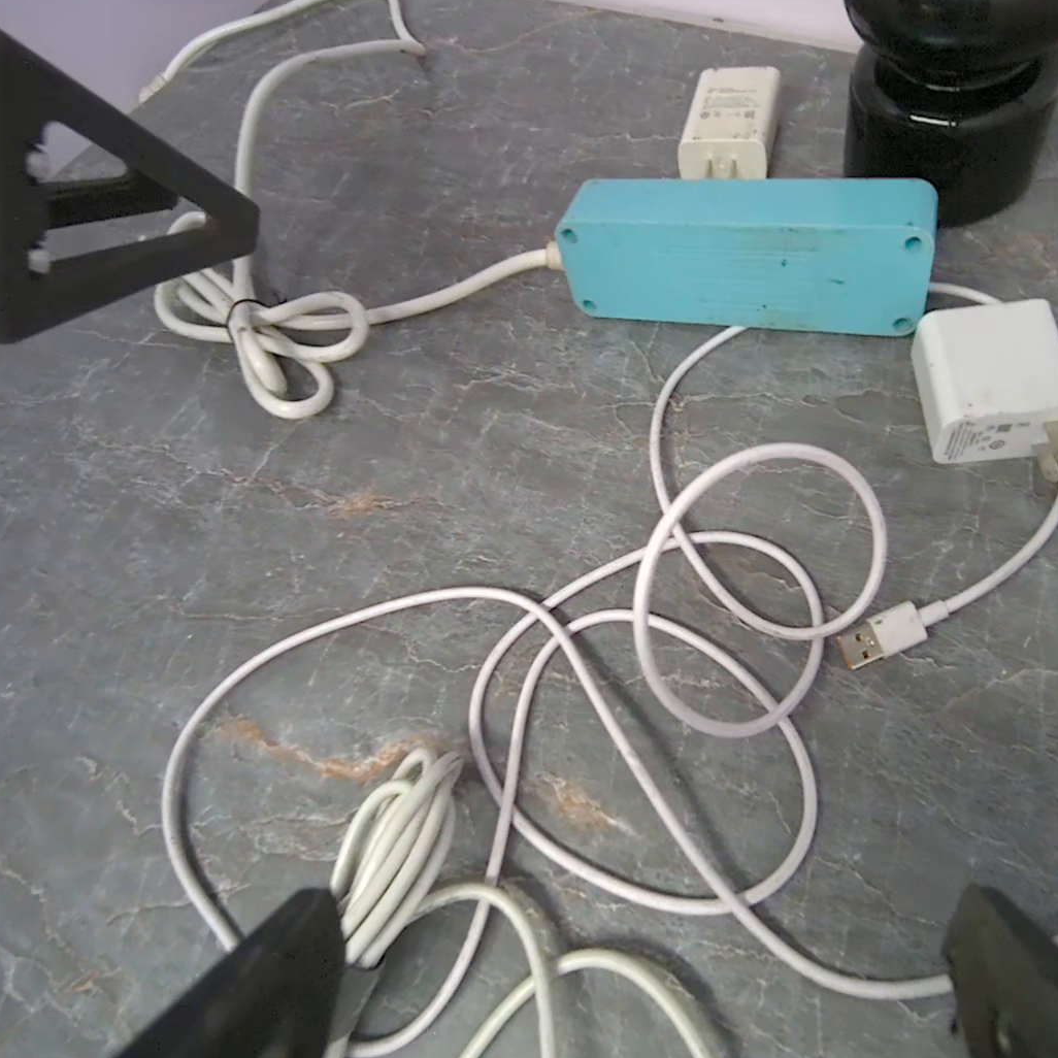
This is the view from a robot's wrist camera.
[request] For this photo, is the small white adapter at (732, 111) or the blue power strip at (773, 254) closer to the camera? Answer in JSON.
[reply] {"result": "blue power strip"}
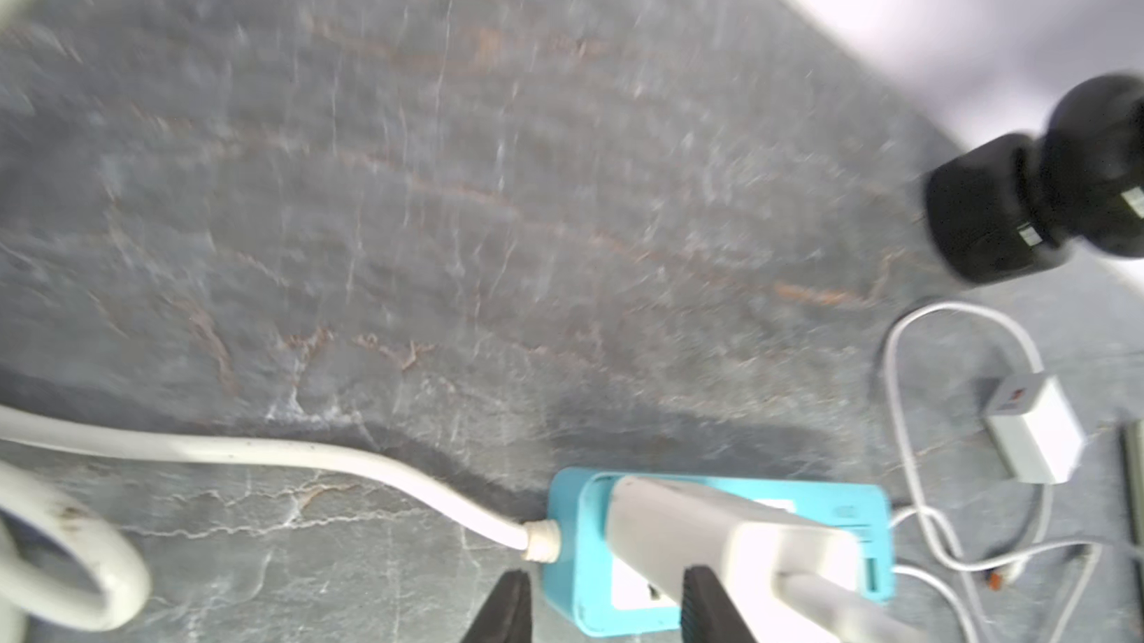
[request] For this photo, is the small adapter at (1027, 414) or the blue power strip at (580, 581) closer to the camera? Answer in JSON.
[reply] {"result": "blue power strip"}
